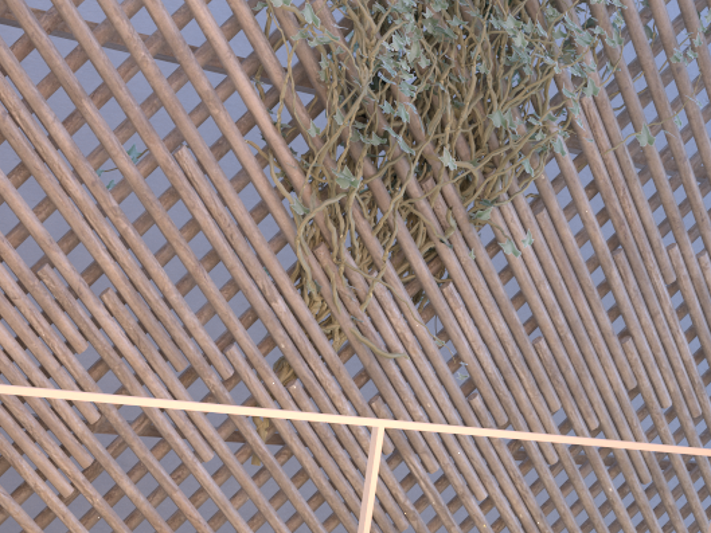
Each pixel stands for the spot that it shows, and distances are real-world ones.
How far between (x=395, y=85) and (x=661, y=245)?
0.92 m

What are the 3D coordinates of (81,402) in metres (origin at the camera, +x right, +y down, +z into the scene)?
(-0.61, 0.27, 2.62)

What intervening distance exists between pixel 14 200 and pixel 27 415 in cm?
42

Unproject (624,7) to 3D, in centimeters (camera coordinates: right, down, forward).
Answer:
(63, -54, 325)

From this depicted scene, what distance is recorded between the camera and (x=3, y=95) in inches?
101

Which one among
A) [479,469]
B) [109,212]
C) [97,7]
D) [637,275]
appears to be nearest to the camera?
[109,212]

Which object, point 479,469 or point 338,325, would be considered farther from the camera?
point 479,469

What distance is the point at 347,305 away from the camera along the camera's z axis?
2.96 meters

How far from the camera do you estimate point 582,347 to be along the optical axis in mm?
3330

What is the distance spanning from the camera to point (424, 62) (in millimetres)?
2967

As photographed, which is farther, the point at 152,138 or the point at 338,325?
the point at 338,325

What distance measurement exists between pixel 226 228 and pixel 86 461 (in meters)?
0.60

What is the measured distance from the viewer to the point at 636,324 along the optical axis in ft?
11.2

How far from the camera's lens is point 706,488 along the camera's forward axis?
370 cm

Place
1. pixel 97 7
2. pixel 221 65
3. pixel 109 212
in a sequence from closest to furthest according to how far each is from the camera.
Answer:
pixel 109 212 < pixel 221 65 < pixel 97 7

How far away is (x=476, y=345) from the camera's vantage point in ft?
10.3

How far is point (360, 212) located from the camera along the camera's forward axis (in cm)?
297

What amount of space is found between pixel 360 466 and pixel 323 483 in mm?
118

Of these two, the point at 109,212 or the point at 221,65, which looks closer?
the point at 109,212

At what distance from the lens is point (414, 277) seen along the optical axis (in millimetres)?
3080

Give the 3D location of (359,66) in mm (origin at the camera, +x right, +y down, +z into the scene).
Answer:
(3, -390, 2880)

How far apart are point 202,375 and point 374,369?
0.47m

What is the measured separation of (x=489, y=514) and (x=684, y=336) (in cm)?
151
